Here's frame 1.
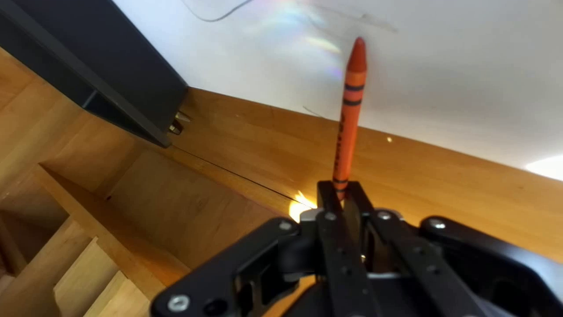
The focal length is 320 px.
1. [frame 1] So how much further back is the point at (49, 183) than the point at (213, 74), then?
25.7 cm.
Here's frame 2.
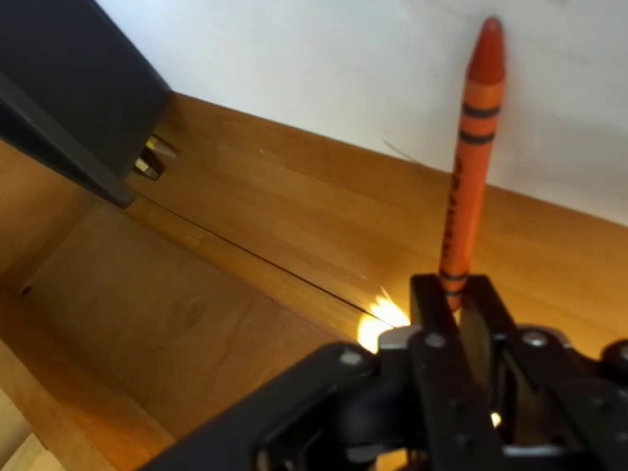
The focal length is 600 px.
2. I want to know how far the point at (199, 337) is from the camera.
50.3 cm.
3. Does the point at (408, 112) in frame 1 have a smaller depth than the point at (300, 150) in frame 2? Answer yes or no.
Yes.
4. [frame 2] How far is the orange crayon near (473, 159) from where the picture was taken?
13.3 cm.
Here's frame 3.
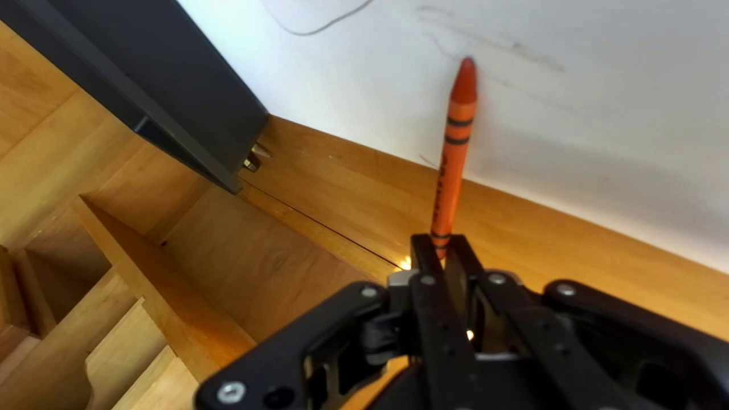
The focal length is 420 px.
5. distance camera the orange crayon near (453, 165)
13.8 cm.
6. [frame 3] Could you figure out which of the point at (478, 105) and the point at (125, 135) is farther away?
The point at (125, 135).
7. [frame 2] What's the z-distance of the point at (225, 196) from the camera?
35.7 cm.
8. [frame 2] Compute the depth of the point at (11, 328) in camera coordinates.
44.3 cm.
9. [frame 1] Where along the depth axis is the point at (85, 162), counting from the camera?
58.6 cm.
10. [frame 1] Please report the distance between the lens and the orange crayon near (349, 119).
13.5 cm.
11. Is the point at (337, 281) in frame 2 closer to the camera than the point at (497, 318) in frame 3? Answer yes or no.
No.
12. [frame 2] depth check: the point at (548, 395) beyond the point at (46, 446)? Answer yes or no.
No.
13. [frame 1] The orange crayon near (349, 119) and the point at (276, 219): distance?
5.2 cm.
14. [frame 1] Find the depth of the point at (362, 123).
16.5 cm.
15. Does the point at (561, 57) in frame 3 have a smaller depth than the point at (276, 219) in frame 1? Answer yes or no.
Yes.
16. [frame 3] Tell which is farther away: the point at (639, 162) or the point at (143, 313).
The point at (143, 313).
